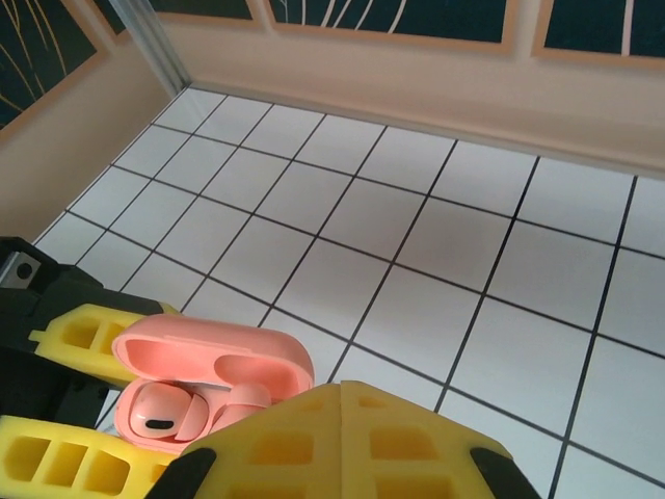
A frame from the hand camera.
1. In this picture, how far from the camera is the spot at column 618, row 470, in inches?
12.2 in.
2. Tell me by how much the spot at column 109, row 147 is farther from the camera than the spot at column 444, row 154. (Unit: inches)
7.7 in.
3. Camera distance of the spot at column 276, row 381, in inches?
4.8 in.
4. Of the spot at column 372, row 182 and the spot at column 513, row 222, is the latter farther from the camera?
No.
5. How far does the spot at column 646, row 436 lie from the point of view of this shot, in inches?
12.5 in.
